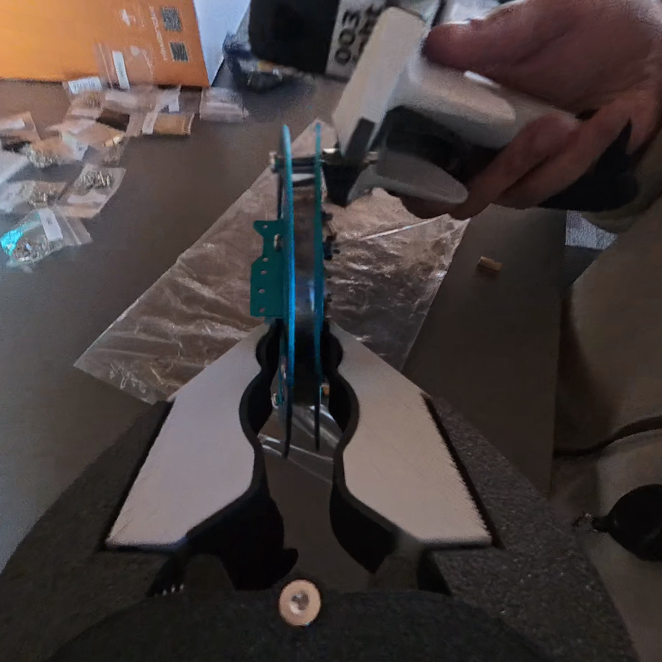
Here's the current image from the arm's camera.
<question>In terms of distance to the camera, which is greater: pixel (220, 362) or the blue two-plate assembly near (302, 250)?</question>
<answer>blue two-plate assembly near (302, 250)</answer>
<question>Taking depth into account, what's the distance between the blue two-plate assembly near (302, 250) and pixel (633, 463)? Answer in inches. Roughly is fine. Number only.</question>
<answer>7</answer>
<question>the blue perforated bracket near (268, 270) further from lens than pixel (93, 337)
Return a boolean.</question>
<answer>False</answer>
